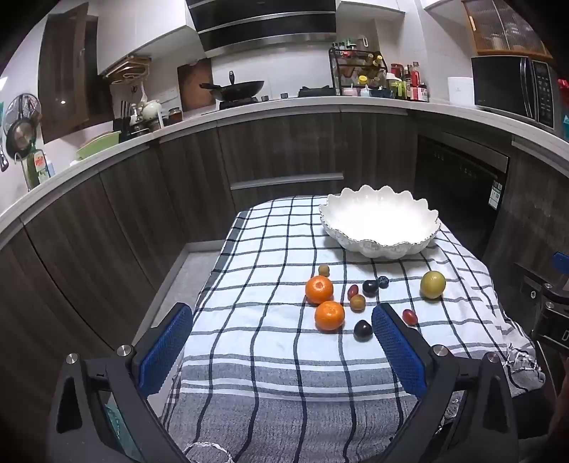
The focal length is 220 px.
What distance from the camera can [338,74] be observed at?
104.0 cm

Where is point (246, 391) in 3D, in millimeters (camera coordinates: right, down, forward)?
(-47, 198, 241)

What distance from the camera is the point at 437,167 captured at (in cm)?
73.9

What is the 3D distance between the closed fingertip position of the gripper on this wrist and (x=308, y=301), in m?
0.241

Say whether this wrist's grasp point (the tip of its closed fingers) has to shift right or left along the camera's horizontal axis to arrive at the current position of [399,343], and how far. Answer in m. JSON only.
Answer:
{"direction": "right", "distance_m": 0.050}

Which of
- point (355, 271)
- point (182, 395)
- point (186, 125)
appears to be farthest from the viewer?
point (186, 125)

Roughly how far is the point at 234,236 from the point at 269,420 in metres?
0.429

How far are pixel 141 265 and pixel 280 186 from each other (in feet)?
2.605

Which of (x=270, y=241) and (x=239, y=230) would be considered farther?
(x=239, y=230)

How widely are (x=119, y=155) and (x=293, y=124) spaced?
0.814 meters

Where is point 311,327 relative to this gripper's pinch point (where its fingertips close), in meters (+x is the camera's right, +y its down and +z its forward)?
(0.046, 0.093, 0.182)

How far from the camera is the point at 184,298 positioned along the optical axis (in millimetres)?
1058

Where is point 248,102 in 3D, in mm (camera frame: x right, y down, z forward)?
(-187, -780, 1031)

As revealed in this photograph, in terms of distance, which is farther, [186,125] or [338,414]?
[186,125]

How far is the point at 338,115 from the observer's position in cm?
87.2

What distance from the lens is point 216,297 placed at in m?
0.384

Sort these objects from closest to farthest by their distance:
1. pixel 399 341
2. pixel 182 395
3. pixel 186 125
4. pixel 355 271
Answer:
pixel 399 341 → pixel 182 395 → pixel 355 271 → pixel 186 125

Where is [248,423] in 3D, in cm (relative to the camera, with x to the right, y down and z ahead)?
(-4.2, 23.2, 20.7)

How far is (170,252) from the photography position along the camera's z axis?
3.740 feet

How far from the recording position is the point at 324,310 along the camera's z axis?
297 mm

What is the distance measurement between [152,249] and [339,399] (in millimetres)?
1063

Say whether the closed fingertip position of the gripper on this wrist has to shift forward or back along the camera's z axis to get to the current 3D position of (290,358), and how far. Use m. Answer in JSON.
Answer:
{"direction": "forward", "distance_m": 0.142}

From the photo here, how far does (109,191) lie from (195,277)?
0.686 metres

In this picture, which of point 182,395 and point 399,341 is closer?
point 399,341

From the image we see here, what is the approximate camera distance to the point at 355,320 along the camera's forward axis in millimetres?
311

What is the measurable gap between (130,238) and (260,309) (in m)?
0.795

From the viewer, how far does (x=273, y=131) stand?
3.079 feet
